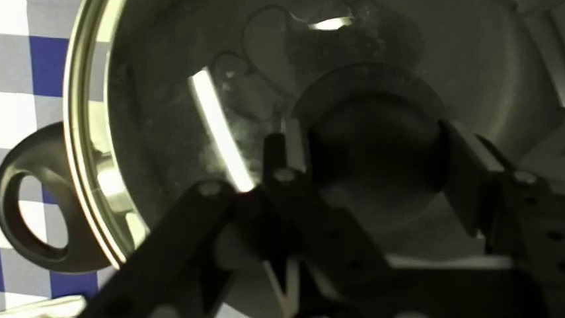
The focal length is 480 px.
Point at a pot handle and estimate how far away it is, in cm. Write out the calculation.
Location: (35, 159)
Opposite edges: (20, 142), (63, 271)
Apparent size = sqrt((63 - 20)^2 + (271 - 142)^2) = 136 px
Physical size ≈ 7.2 cm
Depth = focal length * physical size / apparent size = 480 * 7.2 / 136 = 25.4 cm
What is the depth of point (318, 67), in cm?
20.6
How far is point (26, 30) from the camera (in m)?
0.335
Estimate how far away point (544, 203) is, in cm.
11.5
